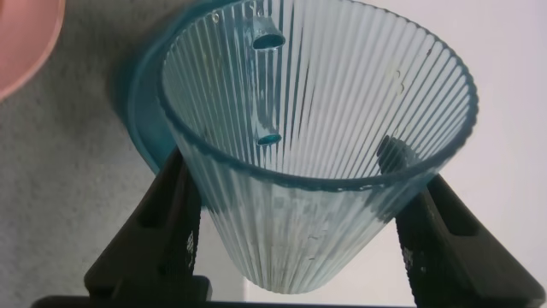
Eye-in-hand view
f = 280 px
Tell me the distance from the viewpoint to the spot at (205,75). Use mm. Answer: 109mm
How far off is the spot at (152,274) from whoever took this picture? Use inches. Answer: 2.6in
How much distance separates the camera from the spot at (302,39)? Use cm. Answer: 12.1cm
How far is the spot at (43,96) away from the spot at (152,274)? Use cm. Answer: 22.5cm
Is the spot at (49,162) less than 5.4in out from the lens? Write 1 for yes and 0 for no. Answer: 0
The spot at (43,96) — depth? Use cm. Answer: 21.5cm
